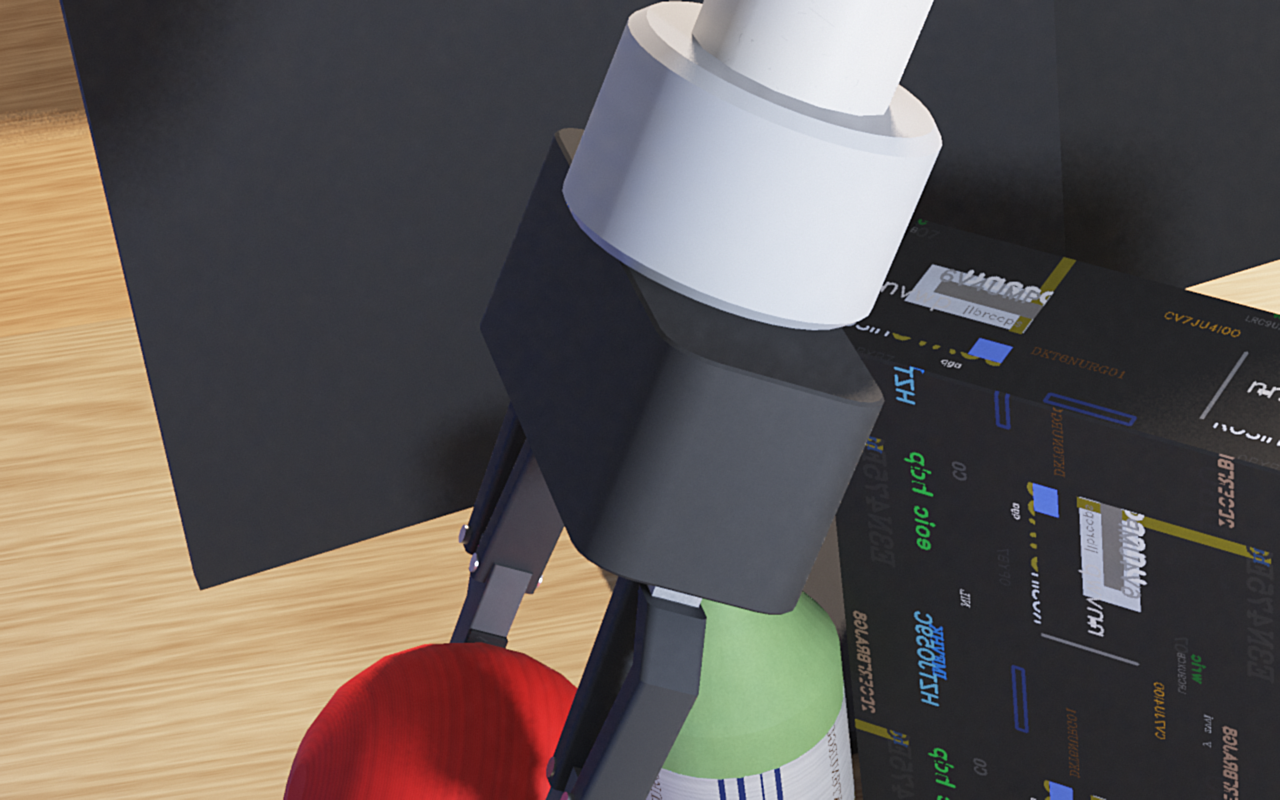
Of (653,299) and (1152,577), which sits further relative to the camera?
(1152,577)

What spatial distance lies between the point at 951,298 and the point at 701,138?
0.899ft

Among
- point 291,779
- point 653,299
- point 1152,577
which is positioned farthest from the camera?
point 1152,577

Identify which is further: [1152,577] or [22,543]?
[22,543]

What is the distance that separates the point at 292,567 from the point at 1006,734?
31.7 centimetres

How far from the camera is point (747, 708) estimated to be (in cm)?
114.4

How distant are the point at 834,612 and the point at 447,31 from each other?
25.8cm

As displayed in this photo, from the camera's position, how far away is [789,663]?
3.768ft

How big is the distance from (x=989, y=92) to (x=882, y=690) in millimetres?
182

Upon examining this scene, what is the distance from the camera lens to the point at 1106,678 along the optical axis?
1.127 metres

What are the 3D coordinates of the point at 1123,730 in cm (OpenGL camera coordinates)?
(13.2, -9.0, -113.6)

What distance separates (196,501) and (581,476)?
41.5cm

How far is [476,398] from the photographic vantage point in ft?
4.144

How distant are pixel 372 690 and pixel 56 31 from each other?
2362 mm

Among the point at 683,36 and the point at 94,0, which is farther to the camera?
the point at 94,0

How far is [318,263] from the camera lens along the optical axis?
1213 millimetres

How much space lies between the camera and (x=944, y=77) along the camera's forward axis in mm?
1214

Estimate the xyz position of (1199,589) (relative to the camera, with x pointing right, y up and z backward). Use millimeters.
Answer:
(146, -50, -1086)

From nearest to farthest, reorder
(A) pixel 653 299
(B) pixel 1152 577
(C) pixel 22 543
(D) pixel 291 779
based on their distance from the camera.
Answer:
(A) pixel 653 299, (D) pixel 291 779, (B) pixel 1152 577, (C) pixel 22 543

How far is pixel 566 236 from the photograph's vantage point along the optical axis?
0.904 meters

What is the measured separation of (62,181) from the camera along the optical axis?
3.069 m

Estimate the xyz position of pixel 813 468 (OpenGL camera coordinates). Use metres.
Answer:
(0.035, -0.014, -0.842)

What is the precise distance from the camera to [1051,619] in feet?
3.685
